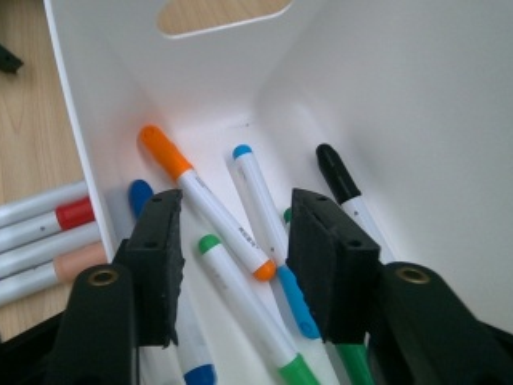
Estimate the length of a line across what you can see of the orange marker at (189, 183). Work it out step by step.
True size ≈ 13.5 cm
Opposite edges: (143, 128), (270, 277)
Size in pixels = √((270 − 143)² + (277 − 128)²) = 196 px
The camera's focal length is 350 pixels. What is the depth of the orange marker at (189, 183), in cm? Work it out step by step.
Distance from the camera = focal length × true size / size in pixels = 350 × 13.5 / 196 = 24.1 cm
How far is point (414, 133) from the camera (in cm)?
20.4
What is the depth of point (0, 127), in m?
0.26
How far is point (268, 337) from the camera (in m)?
0.22
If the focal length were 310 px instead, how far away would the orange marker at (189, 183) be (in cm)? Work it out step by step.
Distance from the camera = focal length × true size / size in pixels = 310 × 13.5 / 196 = 21.4 cm
